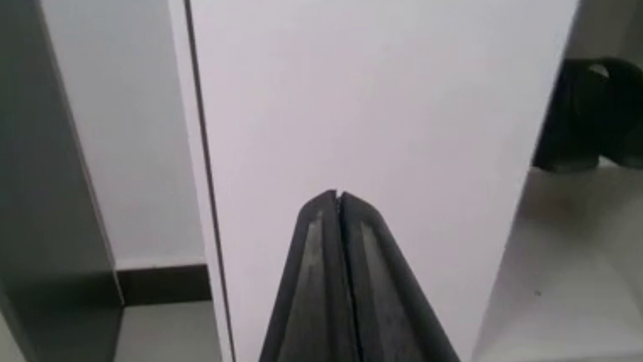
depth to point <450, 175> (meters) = 0.427
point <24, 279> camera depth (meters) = 0.488
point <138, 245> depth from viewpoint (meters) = 0.769
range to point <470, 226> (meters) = 0.456
